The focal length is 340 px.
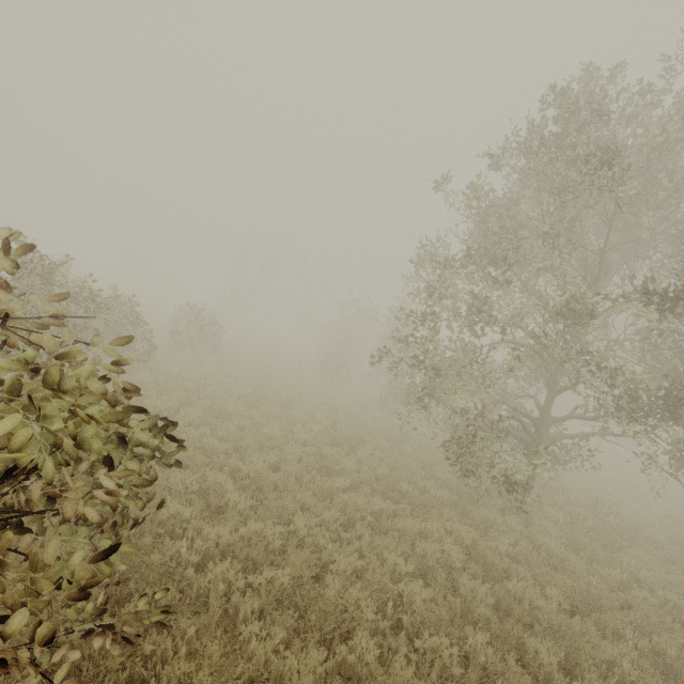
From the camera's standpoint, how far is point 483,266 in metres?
8.36

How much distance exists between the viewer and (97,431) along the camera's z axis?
248 cm

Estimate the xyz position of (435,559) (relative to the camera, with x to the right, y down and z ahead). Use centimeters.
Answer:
(174, 405, 636)

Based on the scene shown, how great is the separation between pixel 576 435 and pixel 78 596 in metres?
11.5

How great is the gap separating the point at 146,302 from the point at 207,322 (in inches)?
913

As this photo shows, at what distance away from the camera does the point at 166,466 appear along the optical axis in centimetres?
350

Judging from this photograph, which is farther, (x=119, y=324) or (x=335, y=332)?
(x=335, y=332)

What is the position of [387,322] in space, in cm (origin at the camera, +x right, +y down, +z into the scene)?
(315, -137, 2373)

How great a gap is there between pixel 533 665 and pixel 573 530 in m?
5.88

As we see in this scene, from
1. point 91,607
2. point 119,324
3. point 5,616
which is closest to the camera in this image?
point 5,616

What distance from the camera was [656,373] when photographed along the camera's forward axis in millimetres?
9281

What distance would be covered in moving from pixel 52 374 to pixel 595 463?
2690 cm

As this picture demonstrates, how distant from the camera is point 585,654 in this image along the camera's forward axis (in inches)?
192

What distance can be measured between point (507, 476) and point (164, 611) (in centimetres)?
678

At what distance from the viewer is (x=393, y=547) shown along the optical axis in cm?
613

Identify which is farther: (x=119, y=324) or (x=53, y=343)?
(x=119, y=324)

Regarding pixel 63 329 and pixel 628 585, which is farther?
pixel 628 585

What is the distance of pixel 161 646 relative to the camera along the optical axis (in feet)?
11.4

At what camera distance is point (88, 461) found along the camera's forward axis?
8.04ft

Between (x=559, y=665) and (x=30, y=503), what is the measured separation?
22.8ft

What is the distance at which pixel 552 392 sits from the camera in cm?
1013

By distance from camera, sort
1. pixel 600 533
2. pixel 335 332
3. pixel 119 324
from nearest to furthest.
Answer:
pixel 600 533 < pixel 119 324 < pixel 335 332
